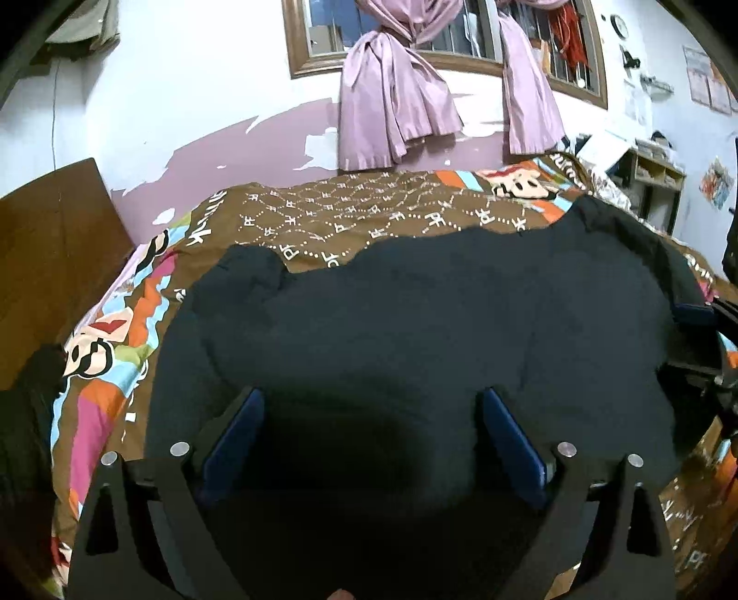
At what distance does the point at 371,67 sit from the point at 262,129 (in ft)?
1.491

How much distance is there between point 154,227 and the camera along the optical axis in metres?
0.903

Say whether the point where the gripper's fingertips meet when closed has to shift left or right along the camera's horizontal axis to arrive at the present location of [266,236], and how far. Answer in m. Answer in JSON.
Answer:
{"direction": "left", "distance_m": 0.235}

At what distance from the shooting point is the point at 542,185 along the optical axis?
0.835 metres

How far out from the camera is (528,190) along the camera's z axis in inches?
31.81

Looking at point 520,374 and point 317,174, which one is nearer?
point 520,374

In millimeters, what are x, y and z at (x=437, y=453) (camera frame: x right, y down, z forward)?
(25, 55, 97)

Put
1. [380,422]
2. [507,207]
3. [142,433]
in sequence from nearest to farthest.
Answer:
[380,422] < [142,433] < [507,207]

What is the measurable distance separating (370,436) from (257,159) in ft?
3.543

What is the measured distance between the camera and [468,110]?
914mm

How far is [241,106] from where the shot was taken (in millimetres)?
746

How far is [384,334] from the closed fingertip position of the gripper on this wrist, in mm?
27

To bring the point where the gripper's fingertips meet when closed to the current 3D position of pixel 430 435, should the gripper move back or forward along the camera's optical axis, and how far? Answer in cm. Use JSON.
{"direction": "back", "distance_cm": 2.8}

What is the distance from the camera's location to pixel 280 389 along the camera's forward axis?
4.73 inches

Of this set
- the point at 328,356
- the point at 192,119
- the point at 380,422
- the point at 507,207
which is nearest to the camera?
the point at 380,422

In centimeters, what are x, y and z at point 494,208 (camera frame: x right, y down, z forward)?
(23.5, -19.3, 47.6)

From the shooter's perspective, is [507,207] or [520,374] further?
[507,207]

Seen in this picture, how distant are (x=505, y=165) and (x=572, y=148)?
1.445 feet

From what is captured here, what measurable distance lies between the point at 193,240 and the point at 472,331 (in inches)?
28.26

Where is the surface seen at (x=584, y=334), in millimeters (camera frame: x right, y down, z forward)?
(130, 15, 135)

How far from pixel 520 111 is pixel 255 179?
3.779 feet

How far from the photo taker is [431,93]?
31.81 inches

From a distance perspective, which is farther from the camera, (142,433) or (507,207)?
(507,207)

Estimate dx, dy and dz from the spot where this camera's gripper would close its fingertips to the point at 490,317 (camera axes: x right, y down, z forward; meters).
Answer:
(0.069, -0.031, 0.022)

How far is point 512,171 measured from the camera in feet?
3.011

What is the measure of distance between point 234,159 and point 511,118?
116.2cm

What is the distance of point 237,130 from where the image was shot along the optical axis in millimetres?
799
